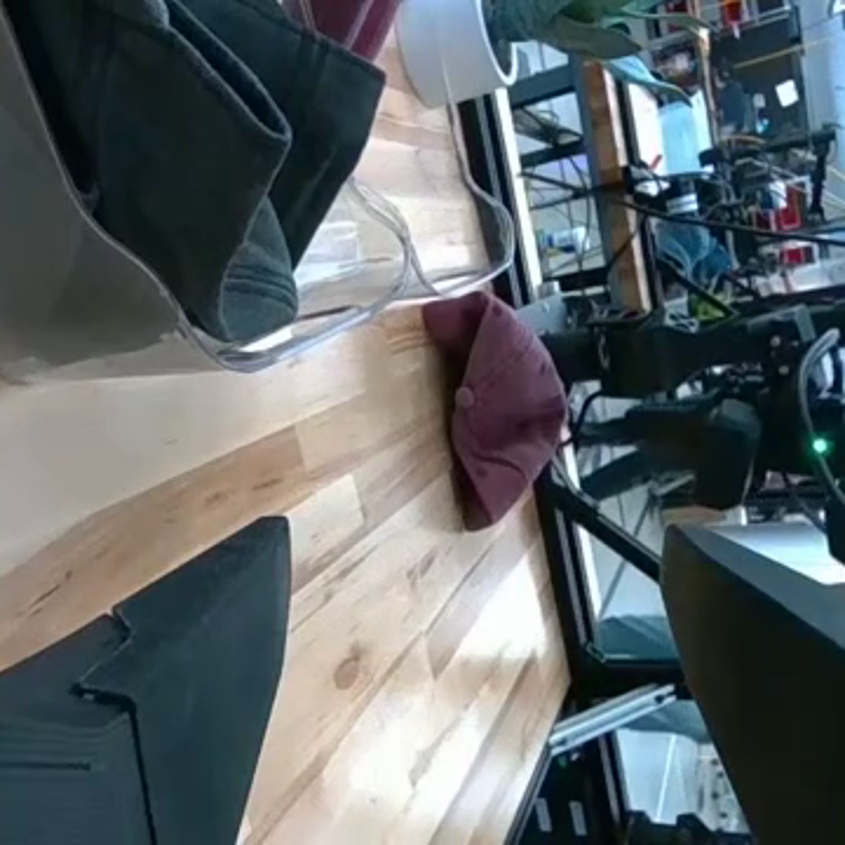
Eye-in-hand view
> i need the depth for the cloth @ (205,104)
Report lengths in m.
Around 0.200 m.
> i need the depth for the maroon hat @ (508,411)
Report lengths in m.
Around 0.623 m.
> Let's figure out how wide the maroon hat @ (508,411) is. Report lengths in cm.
About 9.2 cm.
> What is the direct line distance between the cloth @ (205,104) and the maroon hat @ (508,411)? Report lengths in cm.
It's about 44.7 cm.
